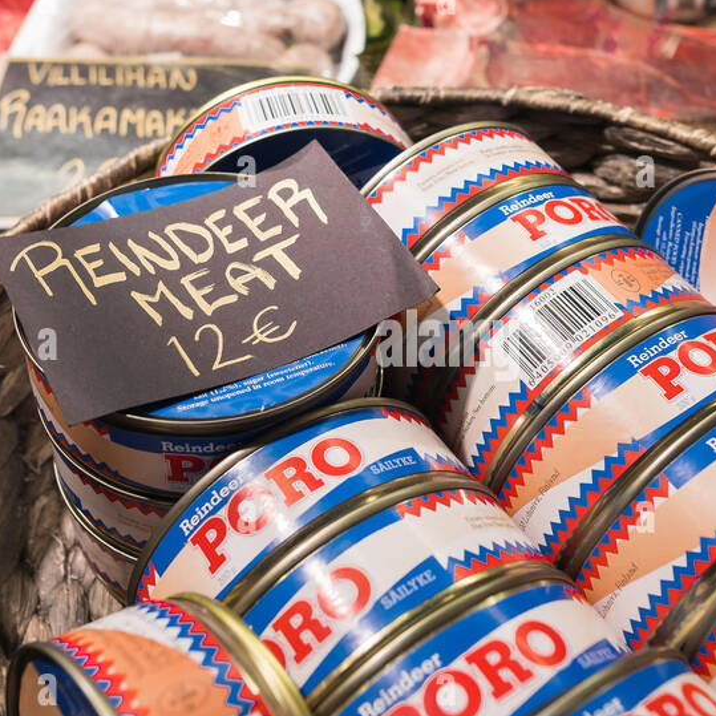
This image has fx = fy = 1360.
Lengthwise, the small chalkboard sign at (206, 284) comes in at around 109 mm.
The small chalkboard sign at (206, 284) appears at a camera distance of 385 mm.
